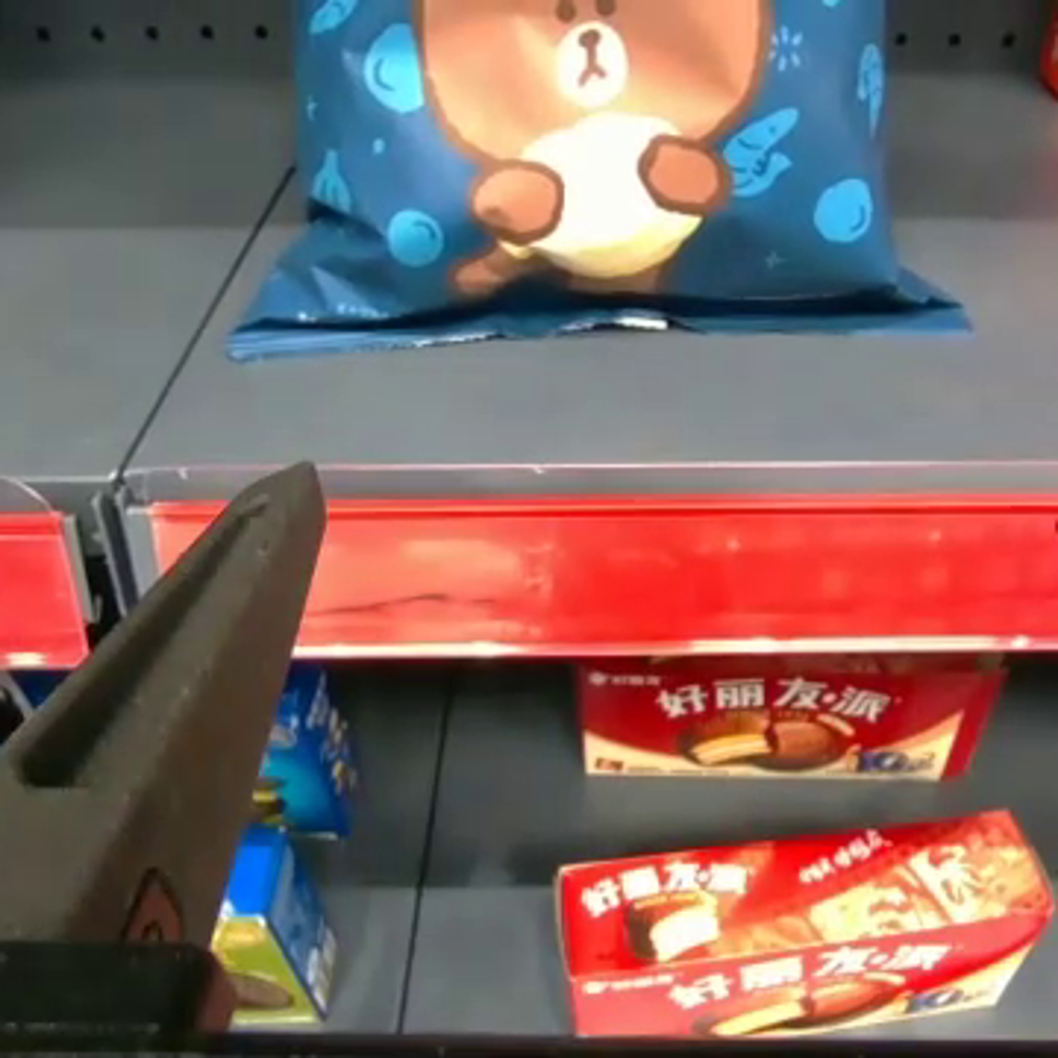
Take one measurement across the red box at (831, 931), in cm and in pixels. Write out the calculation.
True size: about 24.9 cm
Opposite edges: (563, 965), (1053, 903)
Size in pixels = sqrt((1053 - 563)^2 + (965 - 903)^2) = 494 px
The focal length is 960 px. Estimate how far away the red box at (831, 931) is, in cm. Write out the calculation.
Depth = focal length * true size / size in pixels = 960 * 24.9 / 494 = 48.4 cm
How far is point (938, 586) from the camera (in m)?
0.245
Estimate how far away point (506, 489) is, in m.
0.244
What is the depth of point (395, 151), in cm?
24.7
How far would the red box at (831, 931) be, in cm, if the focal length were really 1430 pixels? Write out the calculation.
Depth = focal length * true size / size in pixels = 1430 * 24.9 / 494 = 72.1 cm
